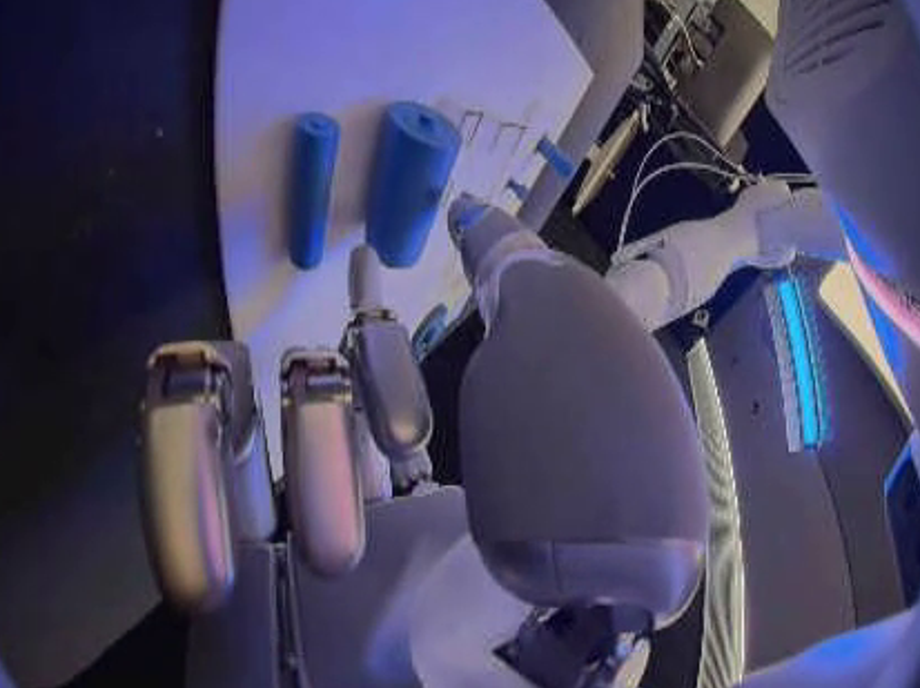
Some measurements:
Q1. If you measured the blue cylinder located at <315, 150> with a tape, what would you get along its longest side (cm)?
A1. 4.9cm

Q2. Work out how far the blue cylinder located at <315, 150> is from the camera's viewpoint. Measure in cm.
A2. 8.5cm

